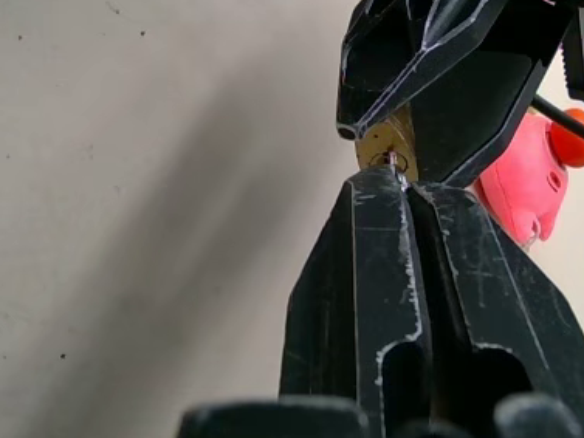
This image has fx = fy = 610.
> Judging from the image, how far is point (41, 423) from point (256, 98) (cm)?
15.1 centimetres
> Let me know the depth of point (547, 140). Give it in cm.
40.2 centimetres
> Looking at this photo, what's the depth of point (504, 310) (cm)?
6.4 centimetres
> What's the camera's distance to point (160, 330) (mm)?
212 millimetres
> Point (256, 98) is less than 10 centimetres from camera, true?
No
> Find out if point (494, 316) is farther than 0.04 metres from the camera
Yes
